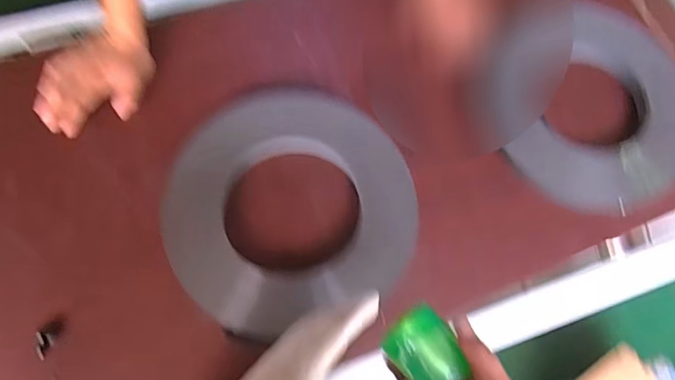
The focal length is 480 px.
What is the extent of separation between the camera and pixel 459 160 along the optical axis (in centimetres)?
71.8

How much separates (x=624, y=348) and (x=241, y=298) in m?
1.047

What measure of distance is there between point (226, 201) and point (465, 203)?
34.9cm

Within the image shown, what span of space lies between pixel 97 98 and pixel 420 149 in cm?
47.6

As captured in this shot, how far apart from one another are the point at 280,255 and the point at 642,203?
542 mm

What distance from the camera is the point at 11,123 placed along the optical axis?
0.675 m

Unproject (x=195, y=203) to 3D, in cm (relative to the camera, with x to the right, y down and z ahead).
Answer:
(-19.3, 1.8, 65.0)

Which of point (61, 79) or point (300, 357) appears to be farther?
point (61, 79)

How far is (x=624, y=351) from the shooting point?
47.50 inches

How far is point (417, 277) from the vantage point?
68.0cm

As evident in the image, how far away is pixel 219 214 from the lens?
665 mm

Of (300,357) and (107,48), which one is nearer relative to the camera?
(300,357)

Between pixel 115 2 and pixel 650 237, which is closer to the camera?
pixel 115 2

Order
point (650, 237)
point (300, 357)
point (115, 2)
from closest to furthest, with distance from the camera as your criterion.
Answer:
point (300, 357), point (115, 2), point (650, 237)

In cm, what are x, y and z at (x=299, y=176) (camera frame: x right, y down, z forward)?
(-5.4, -1.9, 67.5)

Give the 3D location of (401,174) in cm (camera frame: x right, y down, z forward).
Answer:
(9.1, -2.2, 68.3)

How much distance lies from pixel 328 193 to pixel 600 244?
43.1 cm

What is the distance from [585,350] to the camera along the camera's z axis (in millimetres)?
1206

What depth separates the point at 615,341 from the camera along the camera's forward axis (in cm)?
121.8

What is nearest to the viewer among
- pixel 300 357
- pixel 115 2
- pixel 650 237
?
pixel 300 357

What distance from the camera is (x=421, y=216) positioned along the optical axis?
71.3cm

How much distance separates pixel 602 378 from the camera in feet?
3.897

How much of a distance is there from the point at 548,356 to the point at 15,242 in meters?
1.163
